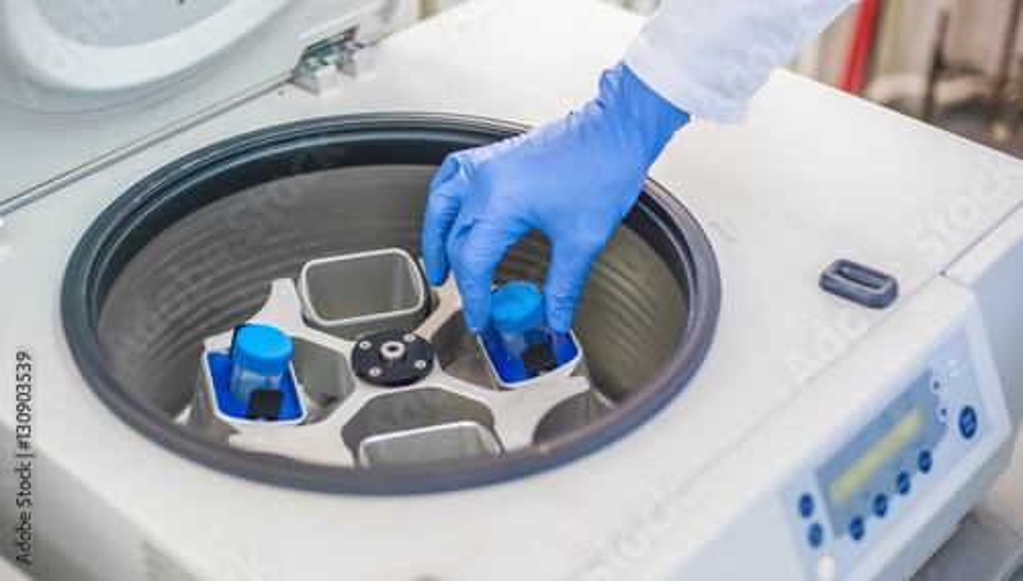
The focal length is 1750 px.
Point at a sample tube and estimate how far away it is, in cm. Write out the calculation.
Pixel: (518, 318)
Opposite edges: (512, 283), (520, 359)
Apparent size = sqrt((520 - 512)^2 + (359 - 283)^2) = 76 px
Actual size: about 4.5 cm
Depth = focal length * actual size / apparent size = 1750 * 4.5 / 76 = 103.6 cm
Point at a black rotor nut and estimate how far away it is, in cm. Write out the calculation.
Pixel: (391, 359)
Opposite edges: (352, 359), (432, 356)
Apparent size = sqrt((432 - 352)^2 + (359 - 356)^2) = 80 px
Actual size: about 4.6 cm
Depth = focal length * actual size / apparent size = 1750 * 4.6 / 80 = 100.6 cm
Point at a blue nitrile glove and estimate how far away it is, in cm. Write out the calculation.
Pixel: (547, 195)
Opposite edges: (434, 285), (665, 101)
Apparent size = sqrt((665 - 434)^2 + (285 - 101)^2) = 295 px
Actual size: about 17.5 cm
Depth = focal length * actual size / apparent size = 1750 * 17.5 / 295 = 103.8 cm
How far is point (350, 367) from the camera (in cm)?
101.9
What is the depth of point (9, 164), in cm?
98.7
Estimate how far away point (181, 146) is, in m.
1.066
